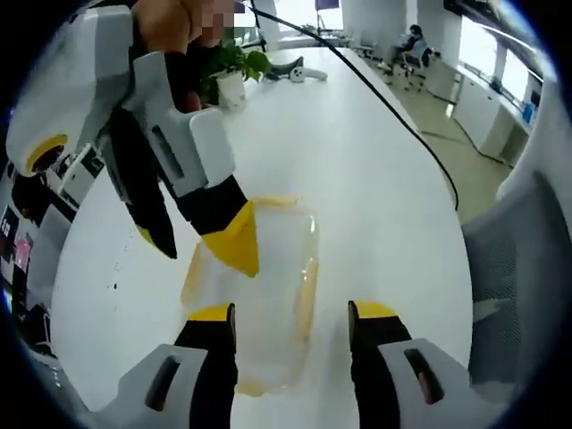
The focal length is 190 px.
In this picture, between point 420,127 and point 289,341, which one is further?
point 420,127

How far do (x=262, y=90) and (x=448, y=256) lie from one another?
680 mm

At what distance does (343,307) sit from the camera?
0.19 m

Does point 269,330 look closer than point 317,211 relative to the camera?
Yes

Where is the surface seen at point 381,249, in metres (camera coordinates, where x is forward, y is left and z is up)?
(0.219, -0.114, -0.044)

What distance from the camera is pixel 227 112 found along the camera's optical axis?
1.578ft

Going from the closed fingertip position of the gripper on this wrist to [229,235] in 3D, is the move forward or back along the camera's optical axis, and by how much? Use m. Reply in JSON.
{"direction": "back", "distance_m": 0.044}

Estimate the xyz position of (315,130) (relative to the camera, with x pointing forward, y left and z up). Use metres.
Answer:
(0.368, -0.050, 0.178)

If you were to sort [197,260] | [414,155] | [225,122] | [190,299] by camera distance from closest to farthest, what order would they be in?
[190,299] → [197,260] → [414,155] → [225,122]

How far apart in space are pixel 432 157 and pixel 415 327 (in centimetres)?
31.5

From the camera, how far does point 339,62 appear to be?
729mm

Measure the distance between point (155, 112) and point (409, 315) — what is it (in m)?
0.27

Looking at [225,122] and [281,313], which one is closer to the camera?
[281,313]

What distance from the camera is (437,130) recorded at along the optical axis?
1.59m

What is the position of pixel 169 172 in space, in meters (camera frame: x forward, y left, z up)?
(0.064, 0.049, 0.017)

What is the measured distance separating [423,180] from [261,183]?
0.28 meters

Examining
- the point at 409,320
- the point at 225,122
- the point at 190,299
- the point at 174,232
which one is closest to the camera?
the point at 409,320

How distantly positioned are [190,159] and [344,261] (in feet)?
0.67

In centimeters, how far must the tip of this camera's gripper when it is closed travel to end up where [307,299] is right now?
9.1

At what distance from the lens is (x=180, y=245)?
0.26 meters

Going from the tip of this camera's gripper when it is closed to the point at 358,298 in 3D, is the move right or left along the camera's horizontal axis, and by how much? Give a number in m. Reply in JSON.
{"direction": "right", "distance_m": 0.080}

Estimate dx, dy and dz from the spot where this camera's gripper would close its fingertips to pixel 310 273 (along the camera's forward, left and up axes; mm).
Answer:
(92, -25, -18)

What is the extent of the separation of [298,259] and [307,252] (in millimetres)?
14

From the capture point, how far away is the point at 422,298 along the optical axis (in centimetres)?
17.6

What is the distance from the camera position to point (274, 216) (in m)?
0.26

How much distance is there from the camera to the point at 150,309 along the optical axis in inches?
7.90

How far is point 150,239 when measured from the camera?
0.406 ft
